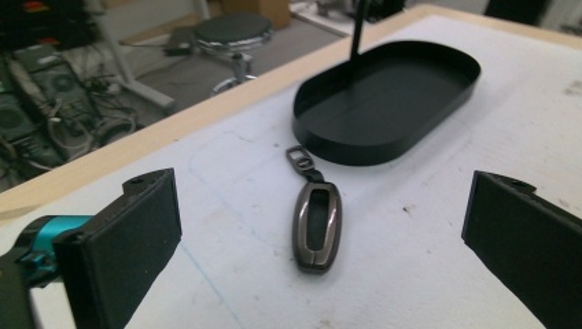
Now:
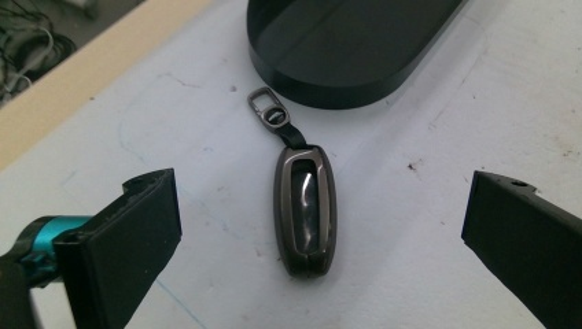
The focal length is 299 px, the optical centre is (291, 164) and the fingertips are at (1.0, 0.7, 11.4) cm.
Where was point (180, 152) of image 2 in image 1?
[230, 179]
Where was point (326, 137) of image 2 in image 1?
[339, 182]
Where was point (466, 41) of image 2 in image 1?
[455, 133]
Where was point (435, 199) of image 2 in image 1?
[423, 234]
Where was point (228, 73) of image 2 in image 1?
[274, 135]
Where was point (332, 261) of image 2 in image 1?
[333, 264]
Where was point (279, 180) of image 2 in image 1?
[300, 202]
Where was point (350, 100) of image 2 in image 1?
[363, 157]
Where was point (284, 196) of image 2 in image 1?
[302, 212]
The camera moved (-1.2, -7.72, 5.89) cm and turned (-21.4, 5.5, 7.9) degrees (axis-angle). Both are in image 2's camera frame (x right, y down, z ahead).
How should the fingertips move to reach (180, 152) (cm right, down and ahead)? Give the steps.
Same point in image 1: (230, 179)
Lens distortion: small
With the camera's turn undone = (230, 179) rotated by (21.4, -5.5, -7.9) degrees = (190, 74)
Disparity in y = 74 - 152 = -78 px
Pixels from centre = 74 - 164 = -90 px
Depth = (focal length · move down - pixels from centre · move ahead) / disparity = (299 · (-7.72) - (-90) · 5.89) / (-78) = (-2308.28 - (-530.1)) / (-78) = -1778.18 / (-78) = 22.8 cm
Right of the camera = (x - centre x) · depth / focal length = (180 - 291) · 22.8 / 299 = -8.5 cm
Down from the camera = (y - centre y) · depth / focal length = (152 - 164) · 22.8 / 299 = -0.9 cm
From the fingertips = (right, down, depth) - fingertips = (-8.5, -0.9, 22.8) - (1.0, 0.7, 11.4) = (-9.5, -1.6, 11.4) cm
Between the fingers? no
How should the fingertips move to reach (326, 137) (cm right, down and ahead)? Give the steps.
Same point in image 1: (339, 182)
Lens distortion: small
With the camera's turn undone = (339, 182) rotated by (21.4, -5.5, -7.9) degrees = (306, 63)
Disparity in y = 63 - 137 = -74 px
Pixels from centre = 63 - 164 = -101 px
Depth = (focal length · move down - pixels from centre · move ahead) / disparity = (299 · (-7.72) - (-101) · 5.89) / (-74) = (-2308.28 - (-594.89)) / (-74) = -1713.39 / (-74) = 23.2 cm
Right of the camera = (x - centre x) · depth / focal length = (326 - 291) · 23.2 / 299 = 2.7 cm
Down from the camera = (y - centre y) · depth / focal length = (137 - 164) · 23.2 / 299 = -2.1 cm
From the fingertips = (right, down, depth) - fingertips = (2.7, -2.1, 23.2) - (1.0, 0.7, 11.4) = (1.7, -2.8, 11.8) cm
Between the fingers? no
